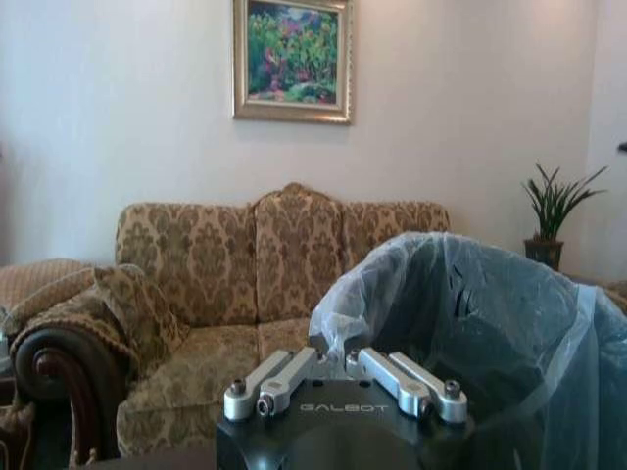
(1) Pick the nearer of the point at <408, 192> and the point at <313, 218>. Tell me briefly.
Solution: Going with the point at <313, 218>.
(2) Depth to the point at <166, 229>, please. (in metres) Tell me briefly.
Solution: Looks like 1.73 metres.
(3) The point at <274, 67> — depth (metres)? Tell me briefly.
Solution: Roughly 2.09 metres from the viewpoint.
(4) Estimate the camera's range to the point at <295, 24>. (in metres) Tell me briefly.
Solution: Close to 2.09 metres.
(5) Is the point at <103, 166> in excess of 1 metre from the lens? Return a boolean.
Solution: true
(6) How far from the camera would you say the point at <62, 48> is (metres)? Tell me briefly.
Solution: Roughly 1.83 metres.
